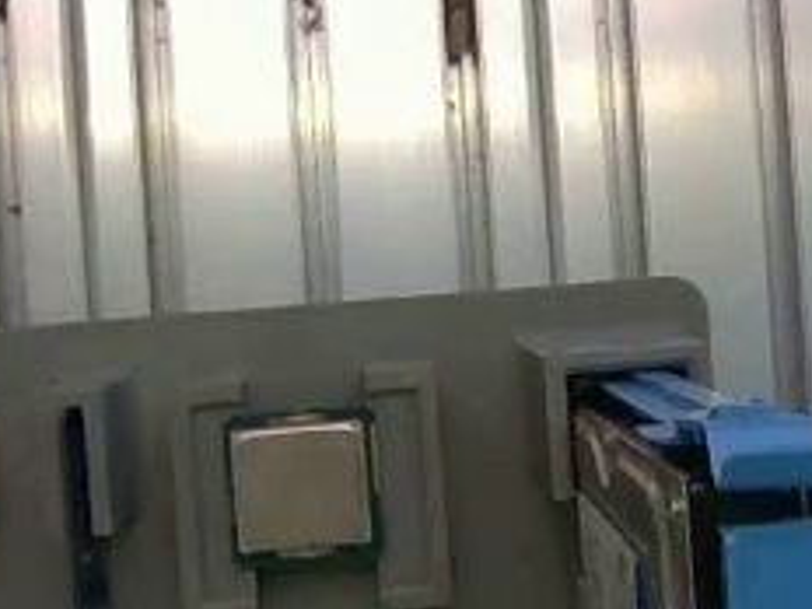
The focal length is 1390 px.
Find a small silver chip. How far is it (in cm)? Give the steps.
Location: (302, 484)
Edge pixels: (231, 492), (371, 481)
Span in pixels = sqrt((371 - 231)**2 + (492 - 481)**2) = 140 px
Real span ~ 3.4 cm
Depth = focal length * real span / span in pixels = 1390 * 3.4 / 140 = 33.8 cm
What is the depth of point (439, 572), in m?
0.339
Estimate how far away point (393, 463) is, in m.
0.342
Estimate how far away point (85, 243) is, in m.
0.358
